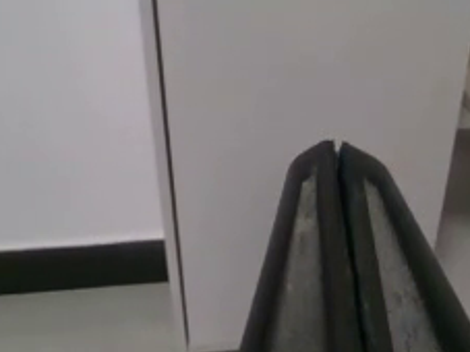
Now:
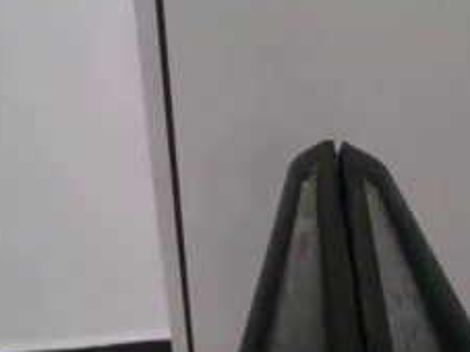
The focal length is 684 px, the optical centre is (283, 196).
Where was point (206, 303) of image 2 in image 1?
[186, 137]
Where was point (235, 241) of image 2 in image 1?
[206, 87]
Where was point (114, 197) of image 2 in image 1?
[118, 111]
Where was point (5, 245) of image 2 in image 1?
[28, 151]
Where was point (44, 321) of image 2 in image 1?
[59, 221]
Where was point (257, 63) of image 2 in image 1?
out of view
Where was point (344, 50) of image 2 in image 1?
out of view
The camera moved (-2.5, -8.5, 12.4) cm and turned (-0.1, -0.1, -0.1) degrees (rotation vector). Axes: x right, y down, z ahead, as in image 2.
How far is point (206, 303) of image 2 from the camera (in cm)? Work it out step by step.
In image 1: (186, 137)
Lens distortion: small
Corrected for the turn = (186, 137) rotated by (0.1, 0.1, 0.1) degrees = (187, 136)
Shift in y = 136 - 303 = -167 px
Pixels from centre = 136 - 196 = -60 px
Depth = (focal length × move down - pixels from centre × move ahead) / shift = (684 × (-8.5) - (-60) × 12.4) / (-167) = (-5814 - (-744)) / (-167) = -5070 / (-167) = 30.4 cm
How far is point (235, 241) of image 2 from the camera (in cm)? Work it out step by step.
In image 1: (206, 87)
Lens distortion: small
Corrected for the turn = (206, 87) rotated by (0.1, 0.1, 0.1) degrees = (207, 86)
Shift in y = 86 - 241 = -155 px
Pixels from centre = 86 - 196 = -110 px
Depth = (focal length × move down - pixels from centre × move ahead) / shift = (684 × (-8.5) - (-110) × 12.4) / (-155) = (-5814 - (-1364)) / (-155) = -4450 / (-155) = 28.7 cm
